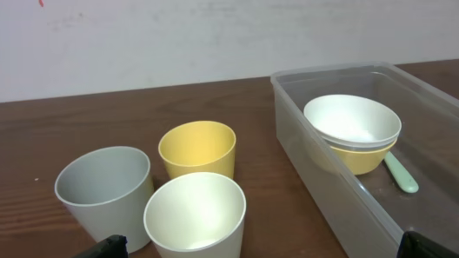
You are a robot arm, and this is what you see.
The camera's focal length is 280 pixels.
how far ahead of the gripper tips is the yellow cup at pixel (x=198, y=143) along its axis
21.5 centimetres
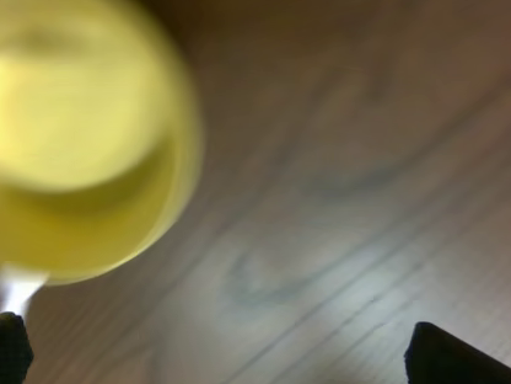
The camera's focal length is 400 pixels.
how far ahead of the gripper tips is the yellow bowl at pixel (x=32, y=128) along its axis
12.2 centimetres
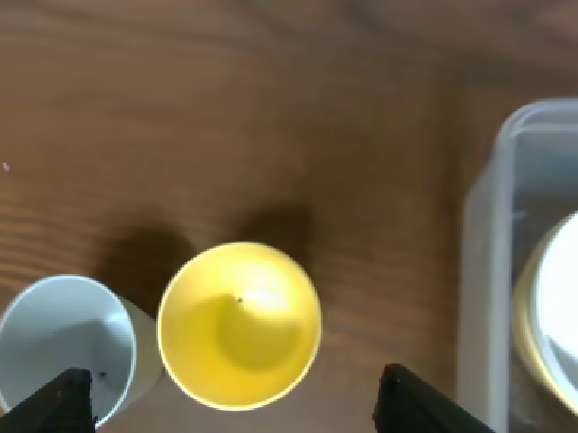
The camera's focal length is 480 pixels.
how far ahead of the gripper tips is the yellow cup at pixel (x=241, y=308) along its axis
17.5 centimetres
